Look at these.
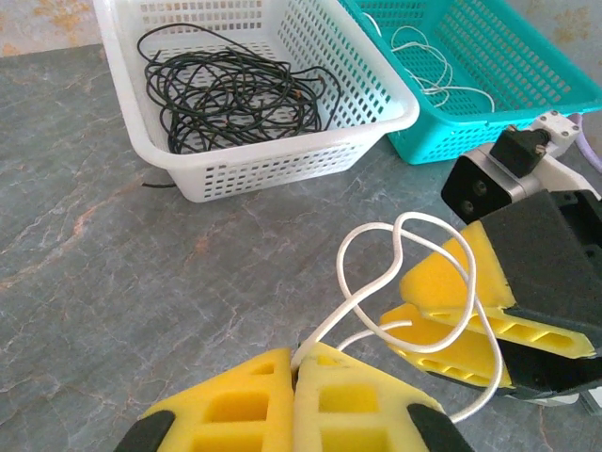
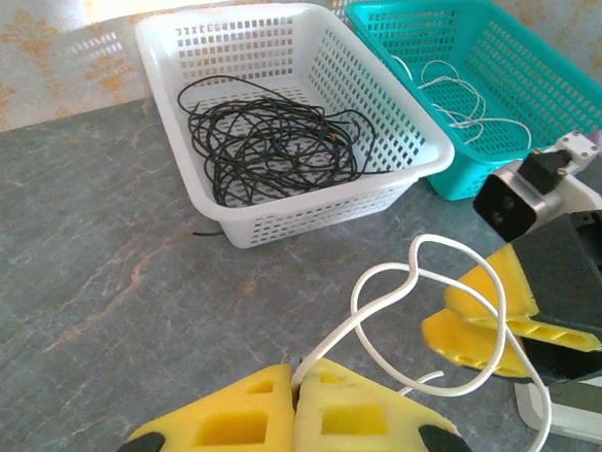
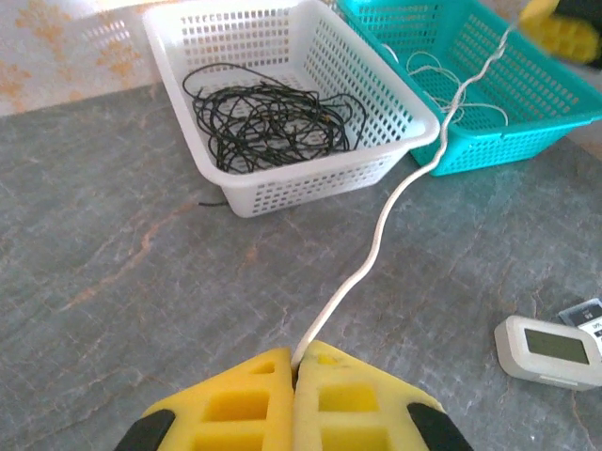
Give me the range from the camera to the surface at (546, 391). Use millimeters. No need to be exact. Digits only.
344
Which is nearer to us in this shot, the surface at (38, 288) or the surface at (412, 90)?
surface at (38, 288)
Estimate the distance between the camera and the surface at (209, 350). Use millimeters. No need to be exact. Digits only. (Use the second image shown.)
360
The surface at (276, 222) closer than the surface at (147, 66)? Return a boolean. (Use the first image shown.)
true
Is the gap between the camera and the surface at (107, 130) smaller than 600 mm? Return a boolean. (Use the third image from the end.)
true
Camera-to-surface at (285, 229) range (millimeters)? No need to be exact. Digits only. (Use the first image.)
379
